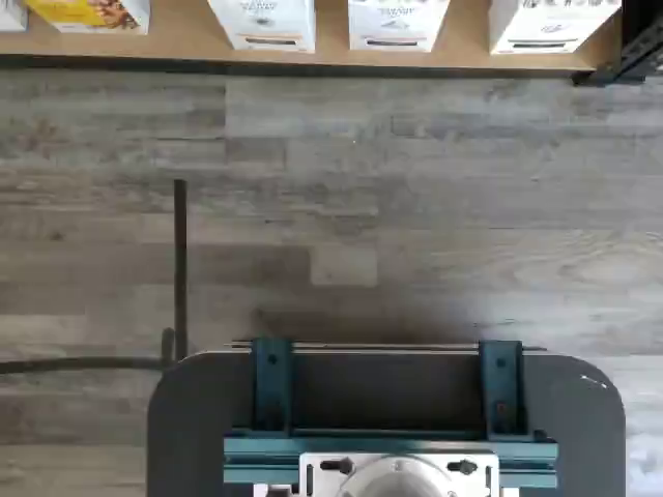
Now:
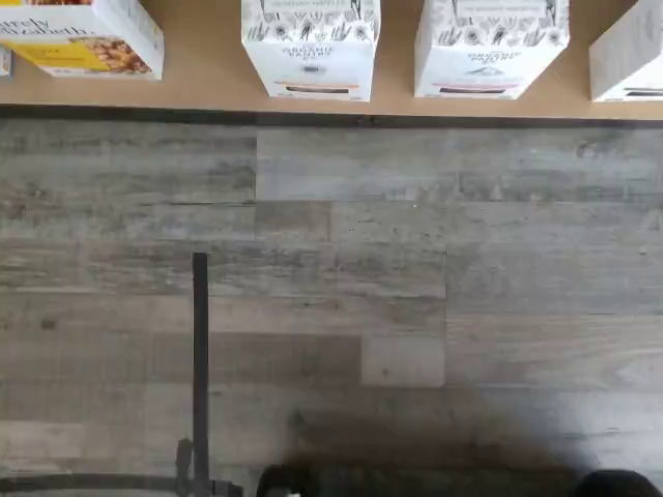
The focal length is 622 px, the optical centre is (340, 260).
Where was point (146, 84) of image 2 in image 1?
[135, 38]
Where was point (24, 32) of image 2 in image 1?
out of view
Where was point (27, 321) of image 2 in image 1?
[39, 234]
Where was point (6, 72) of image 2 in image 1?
[23, 28]
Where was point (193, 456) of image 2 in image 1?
[175, 341]
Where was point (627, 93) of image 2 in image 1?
[513, 45]
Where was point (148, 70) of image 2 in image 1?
[137, 26]
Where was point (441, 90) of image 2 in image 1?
[368, 42]
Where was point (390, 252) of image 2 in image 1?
[334, 178]
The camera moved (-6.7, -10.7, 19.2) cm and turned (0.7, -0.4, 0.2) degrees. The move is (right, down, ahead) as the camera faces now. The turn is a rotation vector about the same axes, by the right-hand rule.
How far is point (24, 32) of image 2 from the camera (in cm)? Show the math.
In image 1: out of view, so can't triangulate
Estimated depth ≈ 60.0 cm
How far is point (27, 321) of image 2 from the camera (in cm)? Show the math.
In image 1: (39, 234)
Lens distortion: small
Corrected for the turn = (39, 234) rotated by (-0.7, 0.4, -0.2) degrees = (44, 243)
Disparity in y = 243 − 321 = -78 px
Pixels from centre = 243 − 260 = -17 px
Depth = (focal length × move down − pixels from centre × move ahead) ÷ disparity = (622 × (-10.7) − (-17) × 19.2) ÷ (-78) = (-6655.4 − (-326.4)) ÷ (-78) = -6329 ÷ (-78) = 81.1 cm
